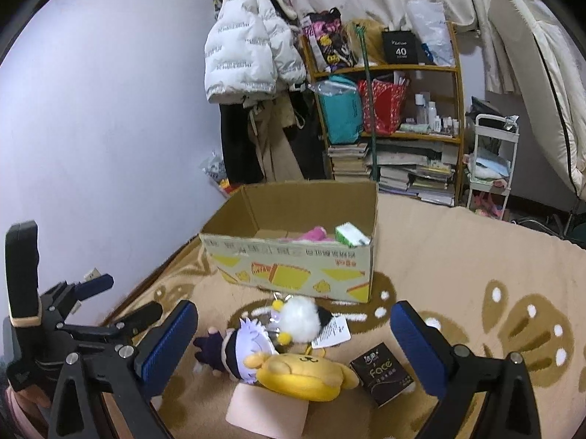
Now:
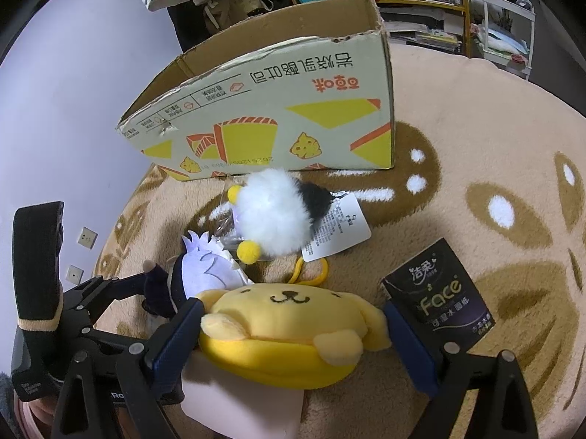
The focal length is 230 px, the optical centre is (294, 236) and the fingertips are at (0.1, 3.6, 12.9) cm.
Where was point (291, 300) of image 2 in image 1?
[309, 360]
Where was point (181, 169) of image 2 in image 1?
[235, 275]
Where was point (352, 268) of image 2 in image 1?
[338, 353]
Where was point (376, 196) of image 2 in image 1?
[356, 318]
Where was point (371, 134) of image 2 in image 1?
[359, 286]
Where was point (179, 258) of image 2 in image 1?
[235, 331]
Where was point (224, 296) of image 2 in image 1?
[273, 355]
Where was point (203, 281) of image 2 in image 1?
[250, 345]
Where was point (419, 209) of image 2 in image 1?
[379, 326]
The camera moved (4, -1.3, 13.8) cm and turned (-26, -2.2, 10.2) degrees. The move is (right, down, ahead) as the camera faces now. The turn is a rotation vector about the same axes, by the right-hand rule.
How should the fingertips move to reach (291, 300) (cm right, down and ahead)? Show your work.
Same point in image 1: (309, 360)
Lens distortion: too large to triangulate
Estimated depth ≈ 10.2 cm
Right of the camera = (x − centre x) × depth / focal length = (291 − 294) × 10.2 / 230 = -0.1 cm
Down from the camera = (y − centre y) × depth / focal length = (300 − 236) × 10.2 / 230 = 2.8 cm
Offset = (right, down, depth) − fingertips = (-0.1, 2.8, 10.2) − (0.1, 3.6, 12.9) = (-0.2, -0.8, -2.7) cm
Would closing now pinch that exact spot? maybe
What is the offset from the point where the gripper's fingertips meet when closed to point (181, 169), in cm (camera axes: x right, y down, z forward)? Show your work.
Same point in image 1: (235, 275)
Lens distortion: too large to triangulate
Estimated depth ≈ 22.3 cm
Right of the camera ≈ -12.4 cm
Down from the camera ≈ -7.4 cm
Offset = (right, down, depth) − fingertips = (-12.4, -7.4, 22.3) − (0.1, 3.6, 12.9) = (-12.5, -11.0, 9.4) cm
Would closing now pinch that exact spot? no
